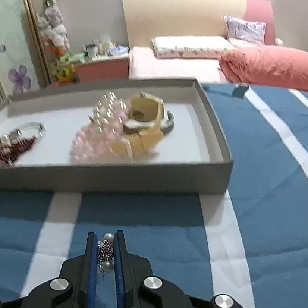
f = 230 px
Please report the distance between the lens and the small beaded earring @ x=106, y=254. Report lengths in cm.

It's roughly 11.1 cm from the lens.

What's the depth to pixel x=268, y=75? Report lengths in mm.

About 985 mm.

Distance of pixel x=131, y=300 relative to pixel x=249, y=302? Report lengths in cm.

It's about 10.0 cm.

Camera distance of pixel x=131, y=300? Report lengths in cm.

I'd estimate 6.4 cm.

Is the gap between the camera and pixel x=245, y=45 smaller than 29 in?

No

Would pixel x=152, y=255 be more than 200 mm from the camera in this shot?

No

